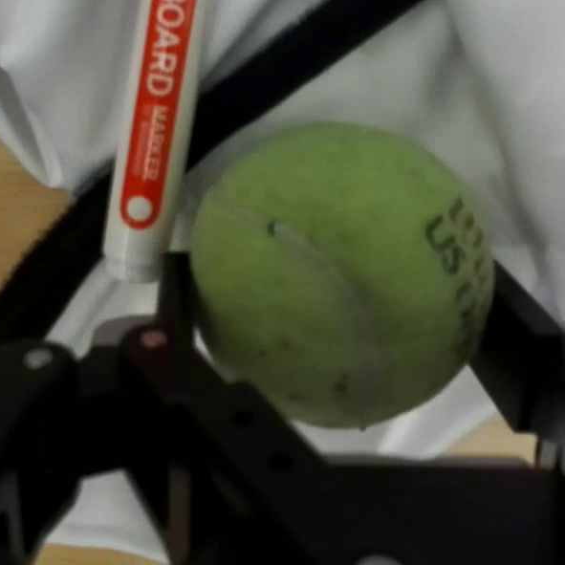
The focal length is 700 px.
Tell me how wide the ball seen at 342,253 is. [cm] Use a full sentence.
The width across the ball seen at 342,253 works out to 5.7 cm.
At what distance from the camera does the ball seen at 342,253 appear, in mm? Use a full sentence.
The distance from the camera to the ball seen at 342,253 is 123 mm.
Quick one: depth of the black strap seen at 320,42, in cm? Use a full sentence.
The distance between the lens and the black strap seen at 320,42 is 15.4 cm.
